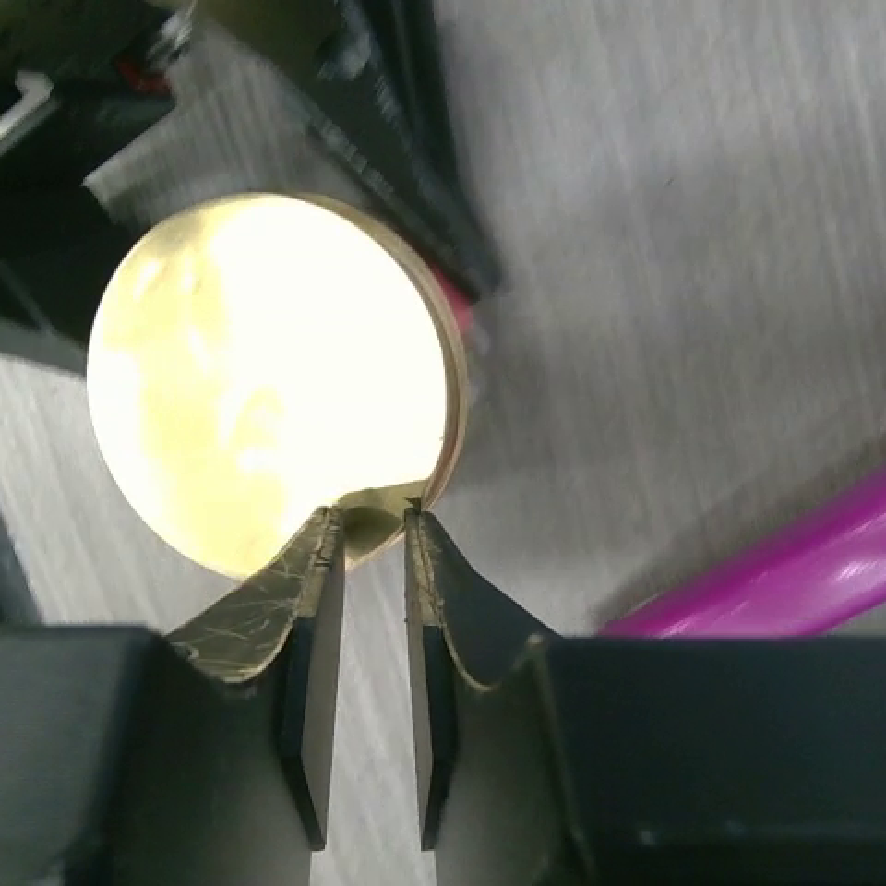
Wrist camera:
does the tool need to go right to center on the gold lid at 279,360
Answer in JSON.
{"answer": false}
